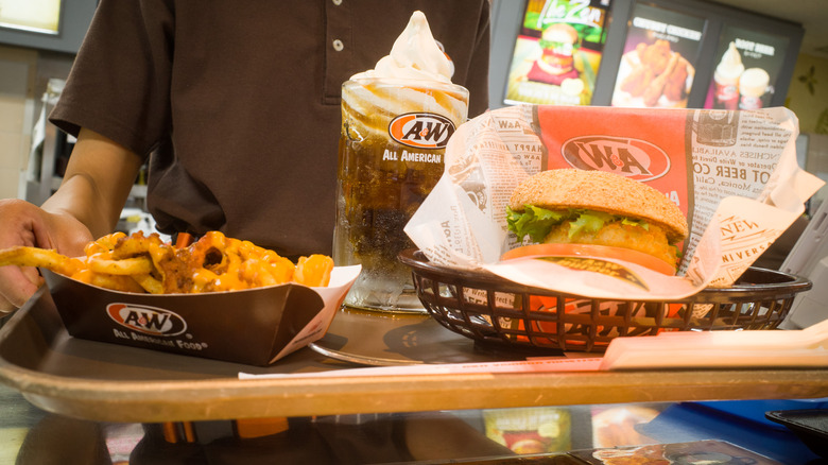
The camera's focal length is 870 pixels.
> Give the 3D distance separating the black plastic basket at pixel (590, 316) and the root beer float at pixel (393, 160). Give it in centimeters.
19.3 centimeters or so.
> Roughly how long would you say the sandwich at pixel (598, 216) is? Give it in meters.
Probably 0.109 meters.
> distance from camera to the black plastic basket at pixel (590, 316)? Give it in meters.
0.452 meters, roughly.
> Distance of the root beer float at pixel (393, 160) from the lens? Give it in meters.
The root beer float at pixel (393, 160) sits about 0.585 meters away.
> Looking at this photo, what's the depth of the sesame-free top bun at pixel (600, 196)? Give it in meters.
The camera is 0.510 meters from the sesame-free top bun at pixel (600, 196).
